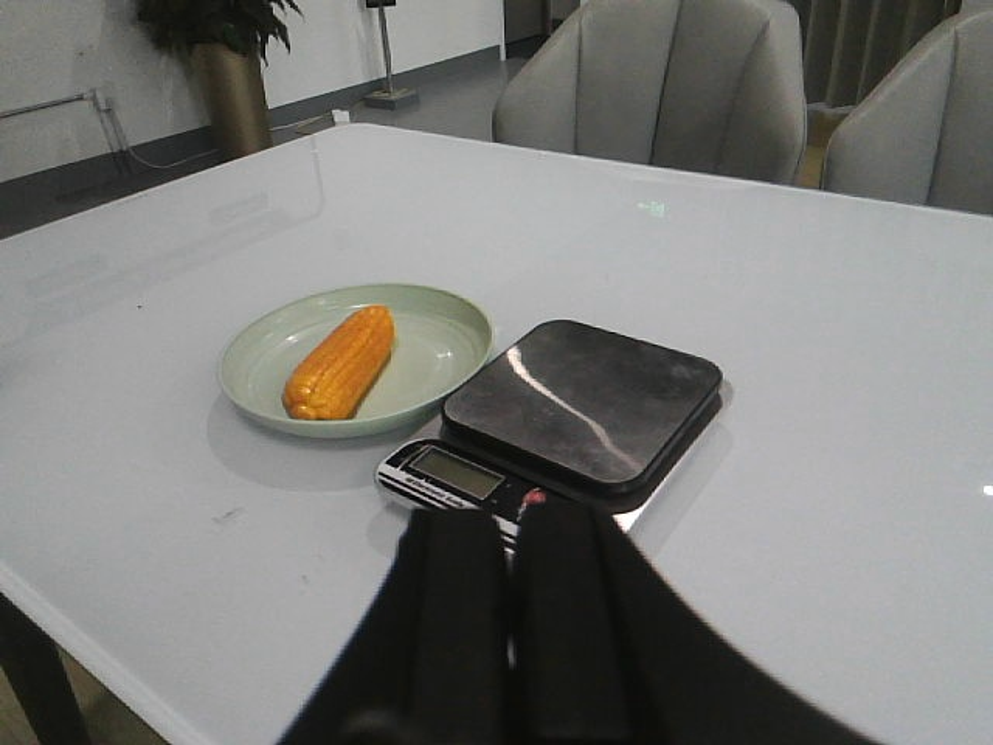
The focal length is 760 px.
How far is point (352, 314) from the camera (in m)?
0.570
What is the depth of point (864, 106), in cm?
100.5
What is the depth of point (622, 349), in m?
0.510
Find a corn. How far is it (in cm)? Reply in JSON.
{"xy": [329, 384], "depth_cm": 49.4}
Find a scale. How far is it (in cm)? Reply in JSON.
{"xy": [584, 412], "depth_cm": 45.2}
